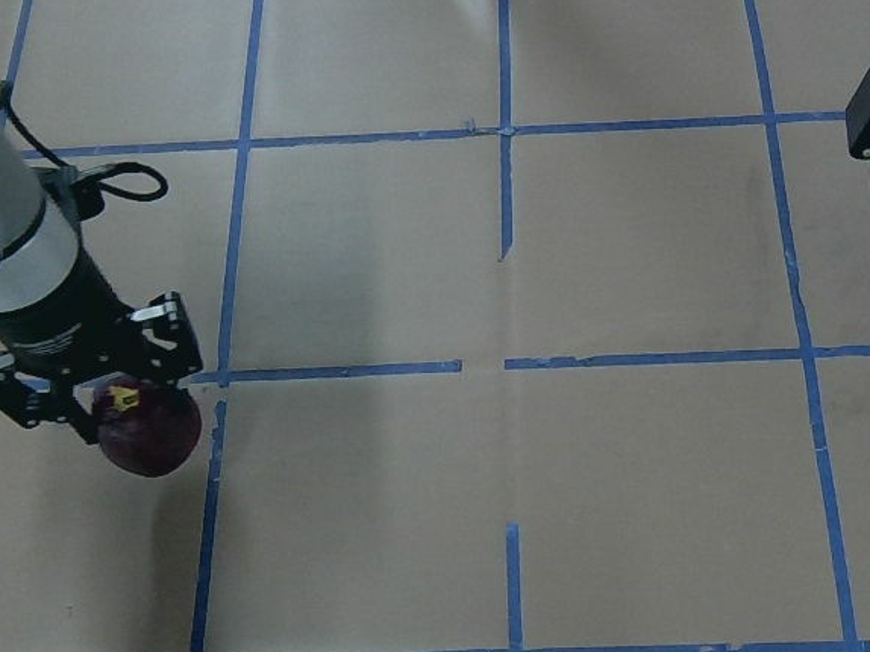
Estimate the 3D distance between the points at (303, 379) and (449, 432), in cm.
13.4
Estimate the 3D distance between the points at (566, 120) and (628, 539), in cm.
40.2
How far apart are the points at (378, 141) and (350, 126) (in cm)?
3.1
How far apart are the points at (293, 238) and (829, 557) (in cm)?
52.6
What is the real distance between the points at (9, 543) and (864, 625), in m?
0.662
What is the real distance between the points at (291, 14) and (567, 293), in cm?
41.8
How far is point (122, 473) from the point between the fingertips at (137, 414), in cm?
10.9
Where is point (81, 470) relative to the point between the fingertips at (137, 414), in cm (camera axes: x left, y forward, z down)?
7.5, 9.0, 4.9
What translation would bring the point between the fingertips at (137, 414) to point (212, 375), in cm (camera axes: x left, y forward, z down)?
-2.4, 12.2, -3.0
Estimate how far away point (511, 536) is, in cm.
82.5
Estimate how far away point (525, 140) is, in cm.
97.9
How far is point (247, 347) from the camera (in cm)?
90.7
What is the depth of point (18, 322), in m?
0.619
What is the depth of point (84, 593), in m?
0.826
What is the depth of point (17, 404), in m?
0.707
